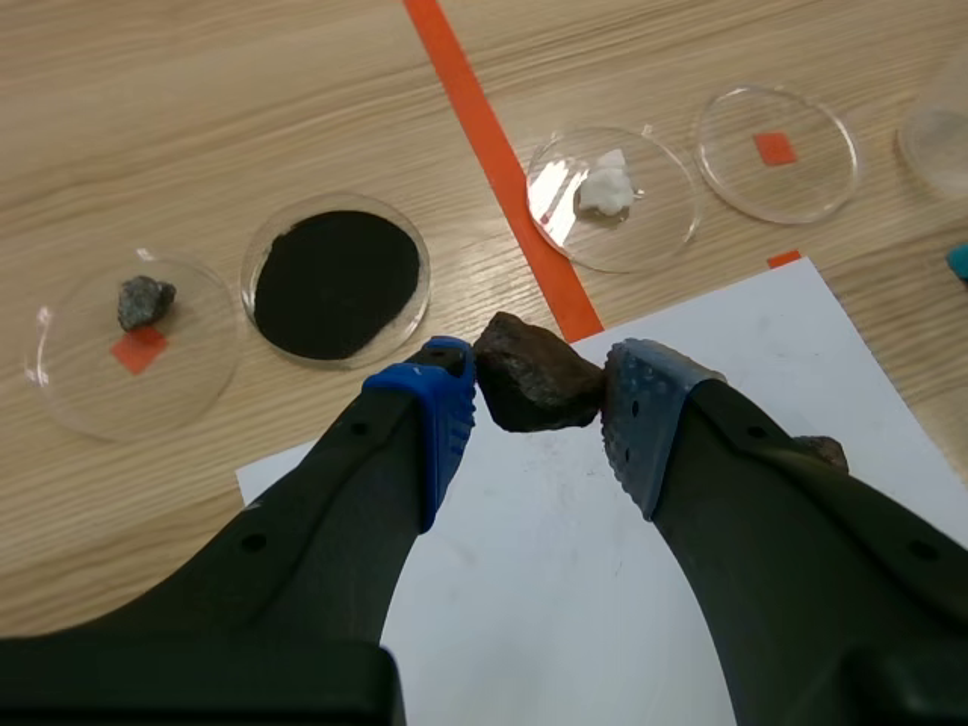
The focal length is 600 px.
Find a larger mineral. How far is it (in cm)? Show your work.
Pixel: (539, 386)
Edge pixels: (474, 345), (588, 421)
Span in pixels = √((588 - 474)² + (421 - 345)²) = 137 px
Actual span ≈ 3.4 cm
Depth = focal length · actual span / span in pixels = 600 · 3.4 / 137 = 14.9 cm
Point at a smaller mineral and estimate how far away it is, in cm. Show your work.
Pixel: (145, 298)
Edge pixels: (147, 277), (147, 324)
Span in pixels = 324 - 277 = 47 px
Actual span ≈ 2.1 cm
Depth = focal length · actual span / span in pixels = 600 · 2.1 / 47 = 26.8 cm
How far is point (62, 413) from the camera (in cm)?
26.0
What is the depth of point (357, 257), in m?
0.290
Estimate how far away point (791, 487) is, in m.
0.085
